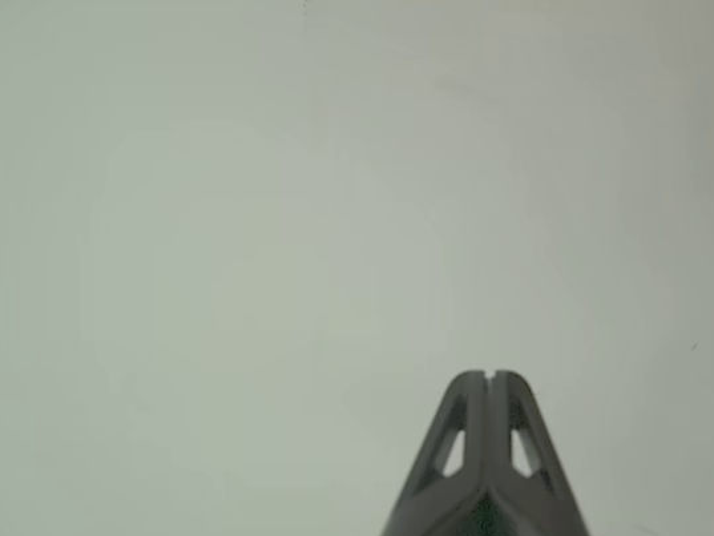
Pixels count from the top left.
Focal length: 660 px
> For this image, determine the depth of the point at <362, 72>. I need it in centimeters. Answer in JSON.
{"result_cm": 60.0}
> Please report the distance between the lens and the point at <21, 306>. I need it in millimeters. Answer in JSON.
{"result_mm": 729}
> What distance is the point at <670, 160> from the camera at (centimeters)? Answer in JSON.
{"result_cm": 59.0}
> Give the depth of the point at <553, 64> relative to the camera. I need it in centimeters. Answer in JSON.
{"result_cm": 57.4}
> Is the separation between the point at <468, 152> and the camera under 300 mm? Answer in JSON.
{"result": false}
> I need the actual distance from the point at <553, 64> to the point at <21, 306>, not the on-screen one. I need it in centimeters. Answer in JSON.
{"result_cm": 57.2}
